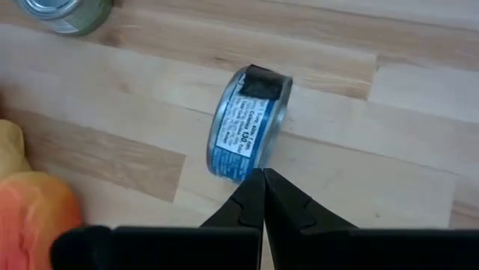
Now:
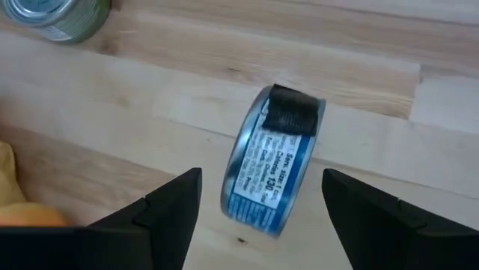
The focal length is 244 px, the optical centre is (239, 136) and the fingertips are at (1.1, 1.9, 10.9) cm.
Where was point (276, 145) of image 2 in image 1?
[249, 106]
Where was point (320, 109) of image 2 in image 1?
[286, 83]
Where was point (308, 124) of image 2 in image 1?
[274, 91]
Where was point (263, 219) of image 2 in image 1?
[240, 168]
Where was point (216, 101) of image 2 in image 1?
[205, 86]
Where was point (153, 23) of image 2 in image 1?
[150, 19]
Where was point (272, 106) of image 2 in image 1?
[247, 78]
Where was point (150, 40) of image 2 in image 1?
[148, 33]
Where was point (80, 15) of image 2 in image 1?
[86, 11]
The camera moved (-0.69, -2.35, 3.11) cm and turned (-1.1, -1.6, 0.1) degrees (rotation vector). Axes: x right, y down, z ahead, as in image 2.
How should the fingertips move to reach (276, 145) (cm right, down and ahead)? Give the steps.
Same point in image 1: (249, 106)
Lens distortion: small
With the camera's turn undone = (249, 106) rotated by (1.1, 1.6, -0.1) degrees = (256, 101)
Parallax in y = 101 - 145 = -44 px
Pixels from centre = 101 - 136 = -35 px
Depth = (focal length · move down - pixels from centre · move ahead) / parallax = (244 · (-2.35) - (-35) · 3.11) / (-44) = (-573.4 - (-108.85)) / (-44) = -464.55 / (-44) = 10.6 cm
Right of the camera = (x - centre x) · depth / focal length = (276 - 239) · 10.6 / 244 = 1.6 cm
Down from the camera = (y - centre y) · depth / focal length = (145 - 136) · 10.6 / 244 = 0.4 cm
From the fingertips = (right, down, depth) - fingertips = (1.6, 0.4, 10.6) - (1.1, 1.9, 10.9) = (0.5, -1.5, -0.3) cm
If I closed now, would that point be between the fingertips? maybe
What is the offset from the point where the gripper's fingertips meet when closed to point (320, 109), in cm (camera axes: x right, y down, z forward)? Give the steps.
Same point in image 1: (286, 83)
Lens distortion: small
With the camera's turn undone = (286, 83) rotated by (1.1, 1.6, -0.1) degrees = (293, 78)
Parallax in y = 78 - 109 = -31 px
Pixels from centre = 78 - 136 = -58 px
Depth = (focal length · move down - pixels from centre · move ahead) / parallax = (244 · (-2.35) - (-58) · 3.11) / (-31) = (-573.4 - (-180.38)) / (-31) = -393.02 / (-31) = 12.7 cm
Right of the camera = (x - centre x) · depth / focal length = (320 - 239) · 12.7 / 244 = 4.2 cm
Down from the camera = (y - centre y) · depth / focal length = (109 - 136) · 12.7 / 244 = -1.4 cm
From the fingertips = (right, down, depth) - fingertips = (4.2, -1.4, 12.7) - (1.1, 1.9, 10.9) = (3.1, -3.3, 1.8) cm
If I closed now, would that point be between the fingertips? no
